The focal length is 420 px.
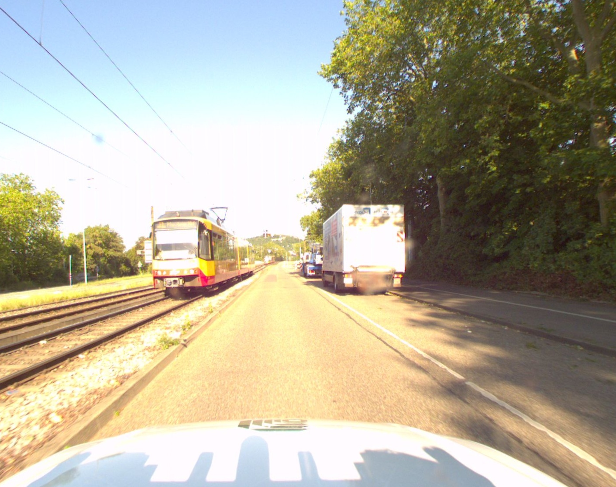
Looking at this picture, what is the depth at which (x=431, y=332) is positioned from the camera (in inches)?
358

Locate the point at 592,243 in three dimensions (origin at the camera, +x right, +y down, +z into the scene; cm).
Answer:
(826, 3, 1337)

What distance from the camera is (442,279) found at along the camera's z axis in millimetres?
23003

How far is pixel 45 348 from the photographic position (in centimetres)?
739

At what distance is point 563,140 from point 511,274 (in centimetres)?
510

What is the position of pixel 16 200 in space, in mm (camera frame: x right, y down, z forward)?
(-28900, -4168, 39333)

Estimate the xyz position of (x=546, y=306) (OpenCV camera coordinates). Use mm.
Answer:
(6273, 1681, 11931)

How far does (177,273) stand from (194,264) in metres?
0.74

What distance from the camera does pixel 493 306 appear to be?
12464mm

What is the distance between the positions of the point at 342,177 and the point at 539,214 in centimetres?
2861

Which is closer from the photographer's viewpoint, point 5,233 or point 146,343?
point 146,343

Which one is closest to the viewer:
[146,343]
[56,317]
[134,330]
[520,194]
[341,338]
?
[146,343]

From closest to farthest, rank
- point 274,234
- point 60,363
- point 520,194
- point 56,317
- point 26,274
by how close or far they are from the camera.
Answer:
point 60,363
point 56,317
point 520,194
point 26,274
point 274,234

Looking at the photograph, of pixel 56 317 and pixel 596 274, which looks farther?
pixel 596 274

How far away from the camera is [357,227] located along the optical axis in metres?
17.8

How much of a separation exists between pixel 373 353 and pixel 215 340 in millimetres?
3027

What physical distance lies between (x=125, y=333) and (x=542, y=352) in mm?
7852

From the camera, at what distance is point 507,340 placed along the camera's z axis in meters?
8.19

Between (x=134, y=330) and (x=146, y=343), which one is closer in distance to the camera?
(x=146, y=343)

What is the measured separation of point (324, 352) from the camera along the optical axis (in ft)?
23.2

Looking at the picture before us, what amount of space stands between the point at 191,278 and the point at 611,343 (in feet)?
45.6

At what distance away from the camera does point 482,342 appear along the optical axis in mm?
8017

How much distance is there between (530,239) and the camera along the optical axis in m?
15.9
